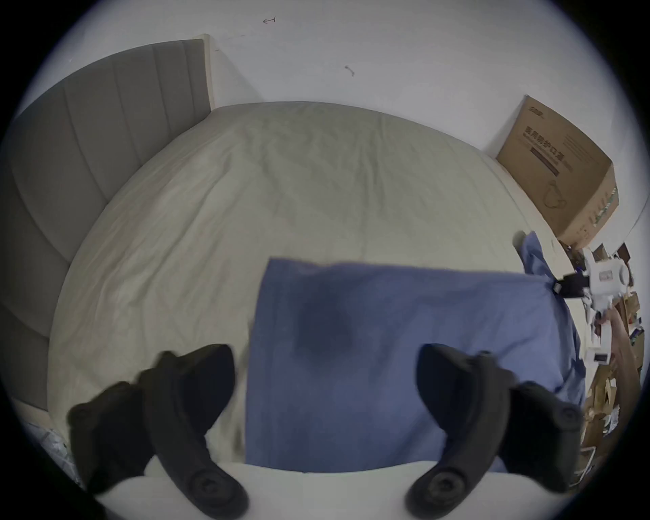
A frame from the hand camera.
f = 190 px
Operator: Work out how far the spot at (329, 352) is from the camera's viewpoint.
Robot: Maybe 14.9cm.
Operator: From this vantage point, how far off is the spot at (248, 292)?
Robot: Looks like 17.0cm.
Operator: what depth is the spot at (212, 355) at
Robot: About 6.9cm.
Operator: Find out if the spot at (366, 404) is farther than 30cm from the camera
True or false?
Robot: false
